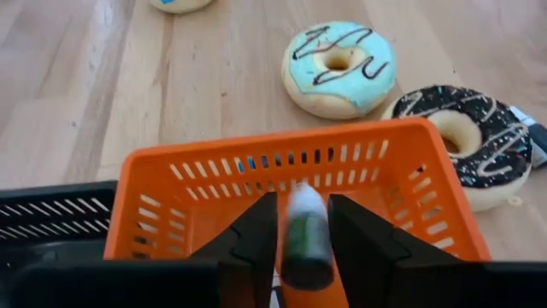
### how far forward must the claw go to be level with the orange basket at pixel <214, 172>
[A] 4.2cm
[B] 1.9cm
A

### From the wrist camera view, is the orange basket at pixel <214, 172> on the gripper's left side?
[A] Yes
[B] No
A

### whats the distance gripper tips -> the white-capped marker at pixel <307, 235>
1.7cm

